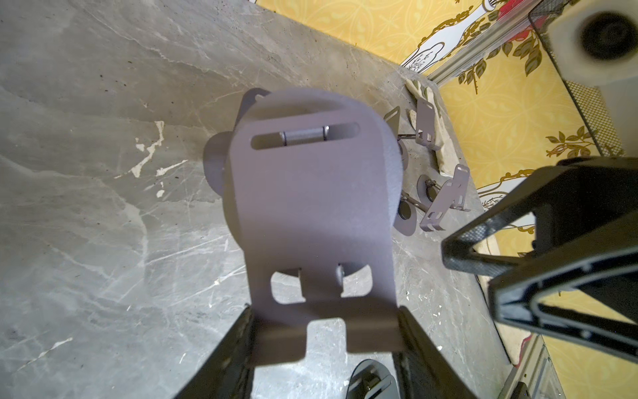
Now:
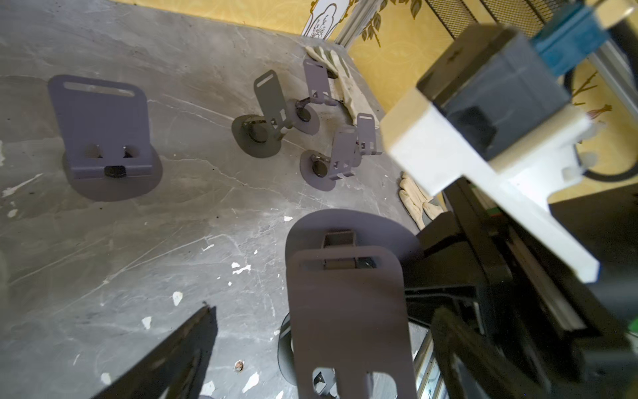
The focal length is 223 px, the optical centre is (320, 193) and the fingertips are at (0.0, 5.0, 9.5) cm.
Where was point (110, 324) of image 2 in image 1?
[213, 329]
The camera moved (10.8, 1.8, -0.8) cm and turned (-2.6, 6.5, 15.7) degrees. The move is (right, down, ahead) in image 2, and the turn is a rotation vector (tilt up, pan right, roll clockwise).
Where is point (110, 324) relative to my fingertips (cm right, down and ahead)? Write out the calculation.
Same point in image 1: (213, 329)
Lens distortion: small
Without the rotation = (213, 329) rotated by (2.6, -6.5, -15.7) degrees = (226, 350)
Parallax in x = 226 - 110 = 116 px
Pixels from centre = 226 - 320 = -94 px
Depth = (focal length * move right - pixels from centre * move ahead) / parallax = (223 * 10.8 - (-94) * (-0.8)) / 116 = (2408.4 - 75.2) / 116 = 2333.2 / 116 = 20.1 cm
Right of the camera ≈ -19.0 cm
Down from the camera ≈ 11.1 cm
From the fingertips = (right, down, depth) - fingertips = (-19.0, 11.1, 20.1) - (0.0, 5.0, 9.5) = (-19.0, 6.1, 10.6) cm
Between the fingers? no
